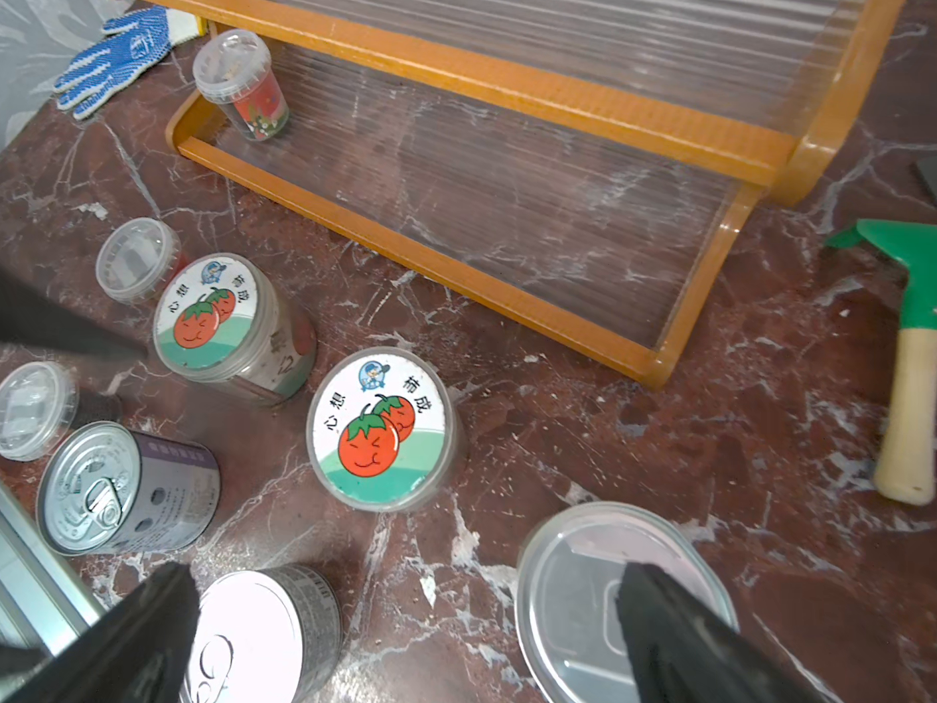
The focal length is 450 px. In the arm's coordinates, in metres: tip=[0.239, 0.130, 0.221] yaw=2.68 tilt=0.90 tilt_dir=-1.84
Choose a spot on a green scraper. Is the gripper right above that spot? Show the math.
Green scraper: at (935, 251)
Going straight down, the gripper lands at: (486, 550)
Error right in the image ~ 0.263 m
Error up in the image ~ 0.147 m
Image right, in the arm's axes = (cos(yaw), sin(yaw)) = (cos(2.68), sin(2.68)) = (-0.895, 0.445)
Image up, in the arm's axes = (-sin(yaw), cos(yaw)) = (-0.445, -0.895)
Move = error right * image right + error up * image up = 0.263 * (-0.895, 0.445) + 0.147 * (-0.445, -0.895) = (-0.301, -0.015) m
Goal = tip + move = (0.239, 0.130) + (-0.301, -0.015) = (-0.062, 0.115) m
Distance to move = sqrt((-0.301)**2 + (-0.015)**2) = 0.301 m
Lined up (within 0.02 m)? 0.301 >= 0.02, so no
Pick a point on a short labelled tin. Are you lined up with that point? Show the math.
Short labelled tin: at (130, 490)
Going straight down, the gripper lands at: (486, 550)
Error right in the image ~ -0.207 m
Error up in the image ~ 0.029 m
Image right, in the arm's axes = (cos(yaw), sin(yaw)) = (cos(2.68), sin(2.68)) = (-0.895, 0.445)
Image up, in the arm's axes = (-sin(yaw), cos(yaw)) = (-0.445, -0.895)
Move = error right * image right + error up * image up = -0.207 * (-0.895, 0.445) + 0.029 * (-0.445, -0.895) = (0.172, -0.118) m
Goal = tip + move = (0.239, 0.130) + (0.172, -0.118) = (0.411, 0.012) m
Distance to move = sqrt(0.172**2 + (-0.118)**2) = 0.209 m
Lined up (within 0.02 m)? 0.209 >= 0.02, so no
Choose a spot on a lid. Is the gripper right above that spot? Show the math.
Lid: at (37, 395)
Going straight down, the gripper lands at: (486, 550)
Error right in the image ~ -0.330 m
Error up in the image ~ 0.096 m
Image right, in the arm's axes = (cos(yaw), sin(yaw)) = (cos(2.68), sin(2.68)) = (-0.895, 0.445)
Image up, in the arm's axes = (-sin(yaw), cos(yaw)) = (-0.445, -0.895)
Move = error right * image right + error up * image up = -0.330 * (-0.895, 0.445) + 0.096 * (-0.445, -0.895) = (0.253, -0.233) m
Goal = tip + move = (0.239, 0.130) + (0.253, -0.233) = (0.492, -0.103) m
Distance to move = sqrt(0.253**2 + (-0.233)**2) = 0.344 m
Lined up (within 0.02 m)? 0.344 >= 0.02, so no
